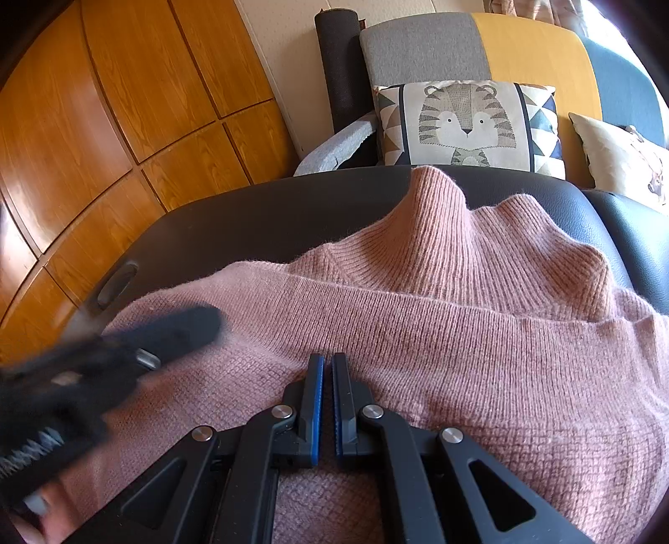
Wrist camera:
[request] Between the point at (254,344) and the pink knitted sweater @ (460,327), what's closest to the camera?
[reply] The pink knitted sweater @ (460,327).
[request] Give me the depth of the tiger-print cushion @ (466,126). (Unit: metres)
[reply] Around 0.449 meters.
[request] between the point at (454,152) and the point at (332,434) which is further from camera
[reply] The point at (454,152).
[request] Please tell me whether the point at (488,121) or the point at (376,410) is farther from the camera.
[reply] The point at (488,121).
